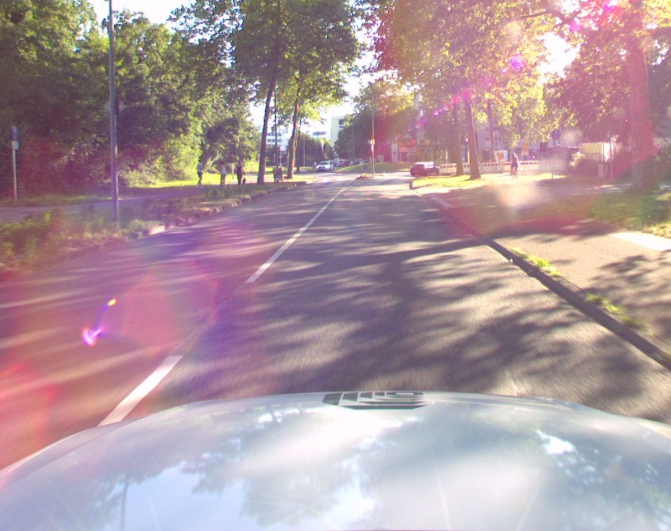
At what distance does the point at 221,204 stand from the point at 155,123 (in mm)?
26628

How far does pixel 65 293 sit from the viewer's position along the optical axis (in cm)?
769

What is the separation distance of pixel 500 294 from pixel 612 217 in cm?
818

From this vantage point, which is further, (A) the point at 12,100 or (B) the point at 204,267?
(A) the point at 12,100

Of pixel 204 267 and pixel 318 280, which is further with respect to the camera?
pixel 204 267

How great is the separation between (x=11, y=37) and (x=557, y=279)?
1178 inches

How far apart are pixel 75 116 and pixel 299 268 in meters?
30.0

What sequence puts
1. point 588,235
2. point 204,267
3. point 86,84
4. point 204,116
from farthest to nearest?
point 204,116 → point 86,84 → point 588,235 → point 204,267

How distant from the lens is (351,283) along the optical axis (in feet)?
25.2

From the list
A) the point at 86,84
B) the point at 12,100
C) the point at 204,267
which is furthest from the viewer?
the point at 86,84

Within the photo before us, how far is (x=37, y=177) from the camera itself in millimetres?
29826

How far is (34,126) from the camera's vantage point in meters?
31.2

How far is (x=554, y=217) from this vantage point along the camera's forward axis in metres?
14.8

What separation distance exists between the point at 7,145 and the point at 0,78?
3.21m

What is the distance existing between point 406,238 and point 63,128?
88.3 feet

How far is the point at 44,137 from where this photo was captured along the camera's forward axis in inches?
1258

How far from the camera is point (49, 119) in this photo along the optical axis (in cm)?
3273

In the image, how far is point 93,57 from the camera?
4339 centimetres

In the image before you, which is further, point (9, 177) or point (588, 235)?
point (9, 177)

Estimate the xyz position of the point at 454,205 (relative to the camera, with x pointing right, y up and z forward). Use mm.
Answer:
(3903, 1954, 19935)

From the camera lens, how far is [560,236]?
11253mm

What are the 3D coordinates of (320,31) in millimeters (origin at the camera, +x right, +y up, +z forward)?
(-872, 13017, 33359)

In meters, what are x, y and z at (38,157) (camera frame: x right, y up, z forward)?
(-14.61, 5.34, 30.63)
